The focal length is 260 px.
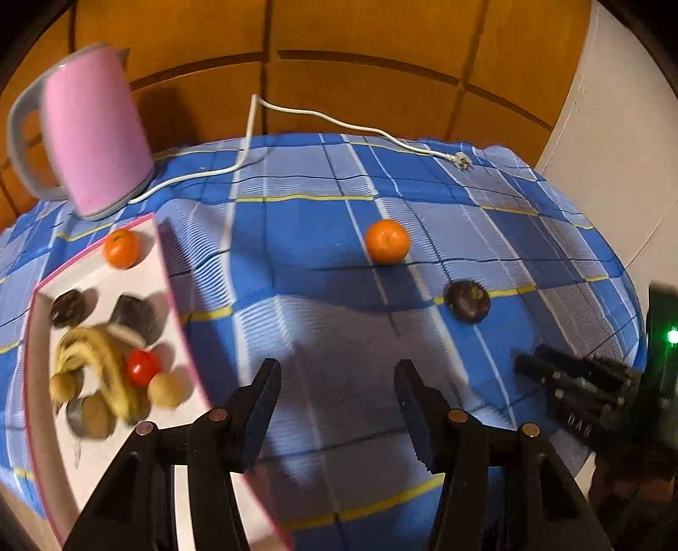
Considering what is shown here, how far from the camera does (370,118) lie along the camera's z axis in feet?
1.372

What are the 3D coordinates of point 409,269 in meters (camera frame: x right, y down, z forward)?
(0.068, -0.025, 0.241)

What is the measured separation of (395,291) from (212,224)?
0.591 feet

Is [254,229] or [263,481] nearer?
[263,481]

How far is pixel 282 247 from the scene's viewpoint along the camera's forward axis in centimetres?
23.4

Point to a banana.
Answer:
[99,364]

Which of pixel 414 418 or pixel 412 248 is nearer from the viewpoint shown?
pixel 414 418

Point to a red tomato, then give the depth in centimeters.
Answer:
[141,367], 12.7 centimeters

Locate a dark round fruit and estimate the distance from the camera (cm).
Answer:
(467, 300), 20.1 cm

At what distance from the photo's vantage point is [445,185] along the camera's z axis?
353mm

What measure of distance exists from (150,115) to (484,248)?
1.902 ft

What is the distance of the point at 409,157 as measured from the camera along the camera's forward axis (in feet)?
1.291

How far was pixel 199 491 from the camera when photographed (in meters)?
0.043

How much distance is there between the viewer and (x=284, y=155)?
0.340m

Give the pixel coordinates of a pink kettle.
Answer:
(90, 127)

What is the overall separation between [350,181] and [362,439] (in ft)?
0.969

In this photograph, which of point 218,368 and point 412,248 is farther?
point 412,248

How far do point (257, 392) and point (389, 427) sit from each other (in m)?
0.100

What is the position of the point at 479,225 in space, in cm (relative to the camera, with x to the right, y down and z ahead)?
(19.3, -9.6, 30.8)

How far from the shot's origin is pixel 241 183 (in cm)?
28.5

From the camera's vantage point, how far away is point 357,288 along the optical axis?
0.718 ft
